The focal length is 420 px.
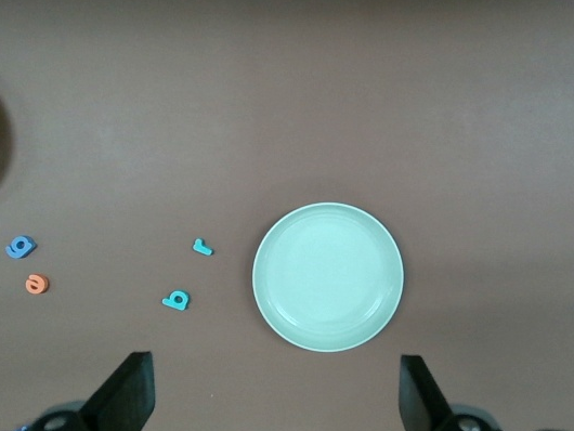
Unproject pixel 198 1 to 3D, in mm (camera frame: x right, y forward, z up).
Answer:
(-117, 557, 284)

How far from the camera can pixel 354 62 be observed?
55.5 cm

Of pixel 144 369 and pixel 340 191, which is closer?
pixel 144 369

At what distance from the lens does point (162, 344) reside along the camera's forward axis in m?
0.588

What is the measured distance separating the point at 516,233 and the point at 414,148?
184mm

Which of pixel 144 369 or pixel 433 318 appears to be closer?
pixel 144 369

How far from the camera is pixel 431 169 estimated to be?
0.560m

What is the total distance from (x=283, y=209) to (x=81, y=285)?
295mm

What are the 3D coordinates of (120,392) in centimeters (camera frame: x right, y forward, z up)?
(-4.8, 12.4, -5.1)

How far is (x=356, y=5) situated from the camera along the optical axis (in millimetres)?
550

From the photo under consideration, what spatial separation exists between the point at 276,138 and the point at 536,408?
527 mm

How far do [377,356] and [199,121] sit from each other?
0.403 m

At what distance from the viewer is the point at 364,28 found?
1.809 feet

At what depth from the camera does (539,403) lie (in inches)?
22.53

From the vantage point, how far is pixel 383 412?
1.908 feet

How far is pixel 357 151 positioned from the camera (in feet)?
1.844

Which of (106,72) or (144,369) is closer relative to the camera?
(144,369)

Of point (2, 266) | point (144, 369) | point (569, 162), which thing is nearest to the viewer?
point (144, 369)

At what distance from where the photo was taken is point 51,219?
1.910 feet

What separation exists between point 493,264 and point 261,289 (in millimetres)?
320

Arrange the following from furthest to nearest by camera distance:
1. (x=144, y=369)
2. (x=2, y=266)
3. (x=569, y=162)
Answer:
(x=2, y=266), (x=569, y=162), (x=144, y=369)

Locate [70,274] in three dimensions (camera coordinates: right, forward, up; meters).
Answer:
(-0.295, 0.586, -0.081)

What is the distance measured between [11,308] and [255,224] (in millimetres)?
355
